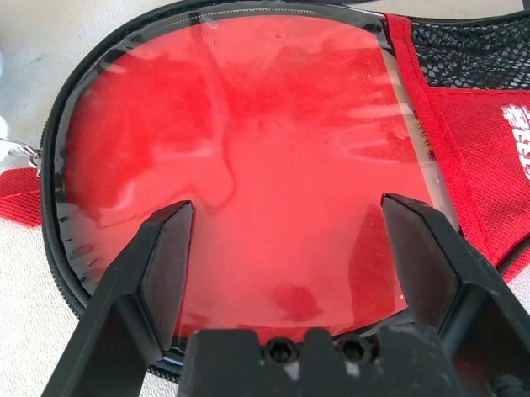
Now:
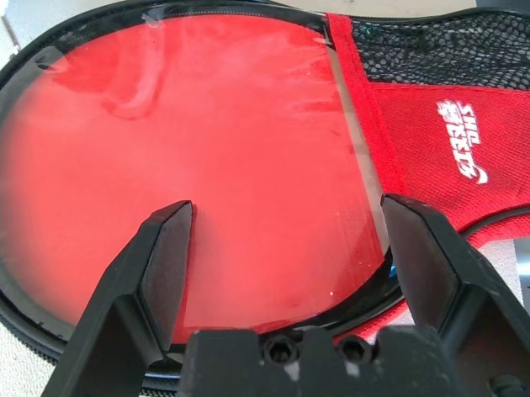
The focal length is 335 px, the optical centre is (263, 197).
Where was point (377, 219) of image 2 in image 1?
hidden
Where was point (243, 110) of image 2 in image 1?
[298, 113]
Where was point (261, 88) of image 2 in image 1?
[315, 91]
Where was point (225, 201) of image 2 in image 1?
[285, 204]
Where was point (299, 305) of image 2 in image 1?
[363, 310]
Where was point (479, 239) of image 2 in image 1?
out of view
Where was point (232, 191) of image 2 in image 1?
[292, 194]
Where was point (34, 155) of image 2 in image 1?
[97, 156]
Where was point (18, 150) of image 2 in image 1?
[81, 151]
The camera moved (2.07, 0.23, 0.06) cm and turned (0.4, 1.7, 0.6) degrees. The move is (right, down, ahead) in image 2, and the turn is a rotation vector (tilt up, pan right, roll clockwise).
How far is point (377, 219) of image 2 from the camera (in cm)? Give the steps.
Match in image 1: hidden, so can't triangulate
Depth ≈ 13.7 cm
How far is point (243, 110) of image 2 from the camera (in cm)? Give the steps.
Match in image 1: (298, 113)
Lens distortion: small
Corrected for the turn = (298, 113) rotated by (-0.4, -1.7, -0.6) degrees = (287, 115)
Disparity in x = 287 - 243 = 44 px
Pixels from centre = 287 - 263 = 24 px
Depth = (focal length · move right - pixels from centre · move ahead) / disparity = (335 · 2.07 - 24 · 0.06) / 44 = (693.45 - 1.44) / 44 = 692.01 / 44 = 15.7 cm
